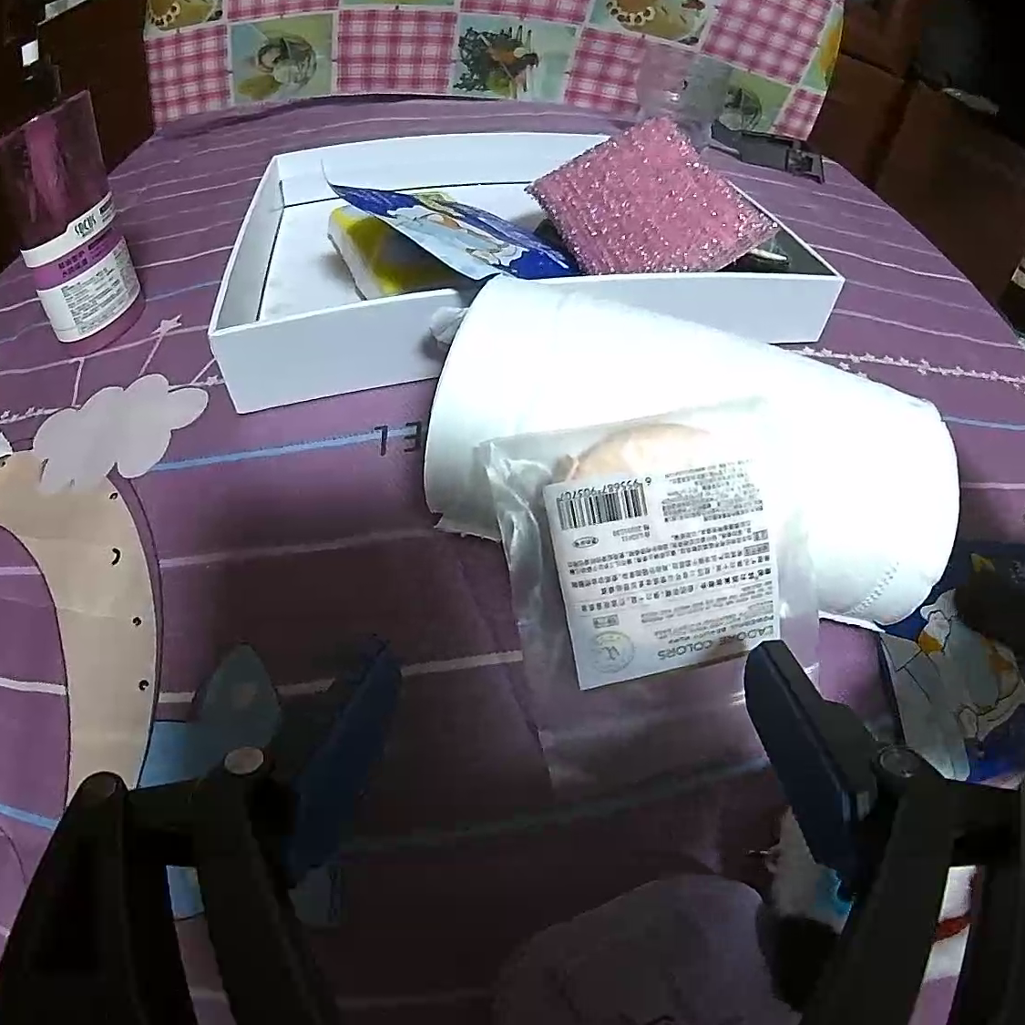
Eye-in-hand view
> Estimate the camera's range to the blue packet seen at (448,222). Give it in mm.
210 millimeters
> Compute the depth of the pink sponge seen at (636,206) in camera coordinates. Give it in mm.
219 millimeters
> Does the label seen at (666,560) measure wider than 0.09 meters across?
No
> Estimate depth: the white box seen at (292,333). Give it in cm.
16.6 centimeters
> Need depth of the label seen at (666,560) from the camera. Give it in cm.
12.2 centimeters
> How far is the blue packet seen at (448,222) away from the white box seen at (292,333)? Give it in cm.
8.6 centimeters
